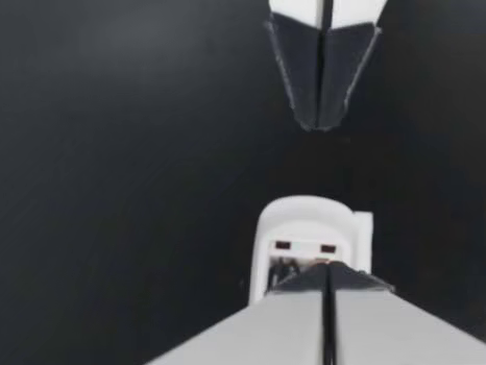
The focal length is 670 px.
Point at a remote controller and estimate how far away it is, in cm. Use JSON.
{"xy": [308, 223], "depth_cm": 30.4}
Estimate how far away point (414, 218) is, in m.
0.33
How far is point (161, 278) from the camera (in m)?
0.31
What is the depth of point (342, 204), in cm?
32.7
